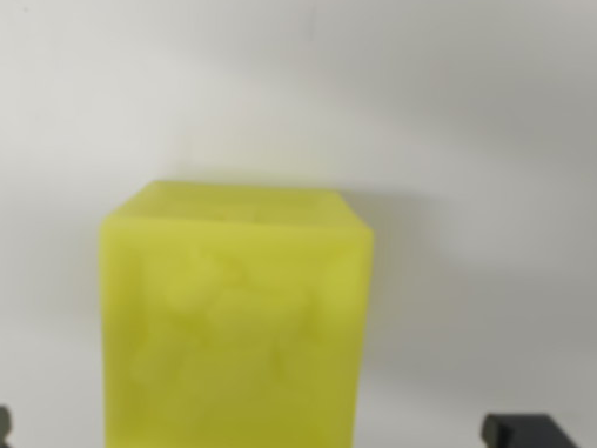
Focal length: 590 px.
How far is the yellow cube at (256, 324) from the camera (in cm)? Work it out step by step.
Real size ≈ 5.4 cm
Opposite edges: (103, 321), (362, 327)
Size in the image = sqrt((362 - 103)^2 + (327 - 321)^2) = 259 px
Distance from the camera = focal length * real size / size in the image = 590 * 5.4 / 259 = 12.3 cm
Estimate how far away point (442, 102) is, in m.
0.16
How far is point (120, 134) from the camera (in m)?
0.16
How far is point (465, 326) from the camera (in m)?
0.18
